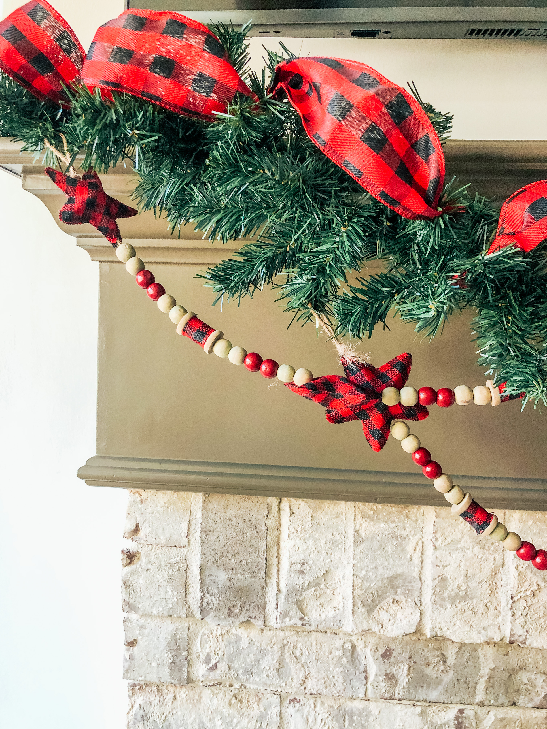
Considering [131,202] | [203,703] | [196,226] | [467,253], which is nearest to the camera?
[467,253]

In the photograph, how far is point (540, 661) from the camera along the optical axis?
72 cm

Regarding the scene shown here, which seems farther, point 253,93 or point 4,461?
point 4,461

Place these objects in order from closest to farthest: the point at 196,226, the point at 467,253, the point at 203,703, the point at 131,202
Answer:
the point at 467,253 → the point at 196,226 → the point at 131,202 → the point at 203,703

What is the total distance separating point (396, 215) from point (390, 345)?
0.95 feet

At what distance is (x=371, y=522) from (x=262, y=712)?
0.36 metres

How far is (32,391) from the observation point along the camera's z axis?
0.82 meters

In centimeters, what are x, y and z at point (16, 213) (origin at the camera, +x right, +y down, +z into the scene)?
(-42, -25, 79)

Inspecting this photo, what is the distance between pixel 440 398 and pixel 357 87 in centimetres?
25

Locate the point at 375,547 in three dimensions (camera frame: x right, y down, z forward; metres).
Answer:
(0.15, 0.27, 0.72)

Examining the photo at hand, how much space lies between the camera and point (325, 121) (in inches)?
13.7

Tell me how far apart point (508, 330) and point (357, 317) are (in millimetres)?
120

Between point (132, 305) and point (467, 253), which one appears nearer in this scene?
point (467, 253)

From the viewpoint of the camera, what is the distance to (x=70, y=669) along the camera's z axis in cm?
85

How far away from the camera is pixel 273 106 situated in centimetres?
38

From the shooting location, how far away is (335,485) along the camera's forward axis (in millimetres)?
684

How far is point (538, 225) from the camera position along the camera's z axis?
0.35m

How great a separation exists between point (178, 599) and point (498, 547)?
0.49 m

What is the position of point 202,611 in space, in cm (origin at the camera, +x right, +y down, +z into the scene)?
(-11, 38, 75)

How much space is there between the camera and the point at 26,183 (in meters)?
0.66

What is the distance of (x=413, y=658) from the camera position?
735mm

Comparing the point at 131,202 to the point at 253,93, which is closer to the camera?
the point at 253,93

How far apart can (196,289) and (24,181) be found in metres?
0.27
